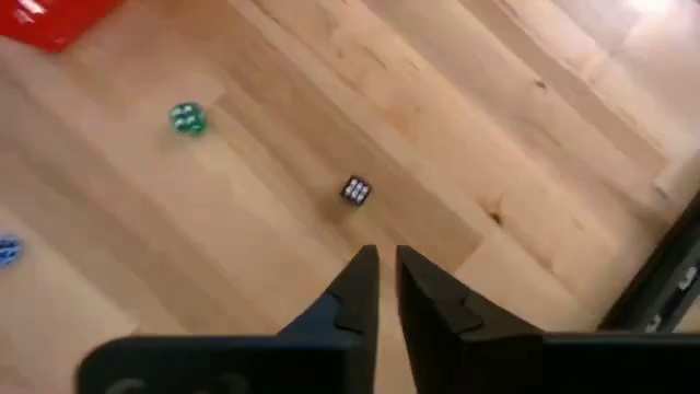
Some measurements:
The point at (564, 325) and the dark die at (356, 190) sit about 148 millimetres from each other.
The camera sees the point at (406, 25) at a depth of 210 millimetres.
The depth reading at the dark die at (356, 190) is 192 millimetres.
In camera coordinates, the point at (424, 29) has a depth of 211 millimetres.
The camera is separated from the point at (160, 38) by 196 millimetres.
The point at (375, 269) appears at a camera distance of 87 millimetres.
